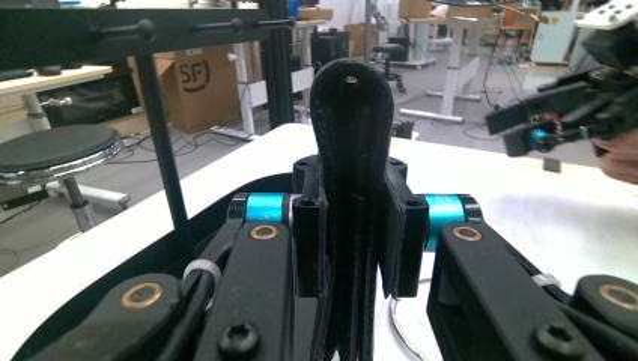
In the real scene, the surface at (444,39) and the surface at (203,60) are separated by 151 inches, point to point.
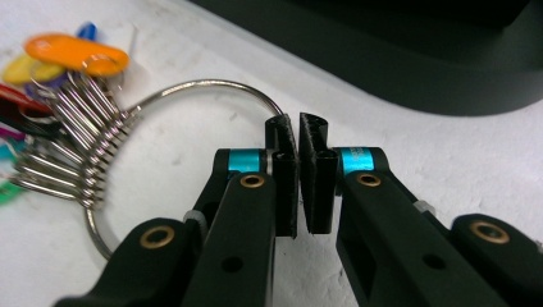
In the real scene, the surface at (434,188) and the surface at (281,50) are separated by 4 inches, point to point.
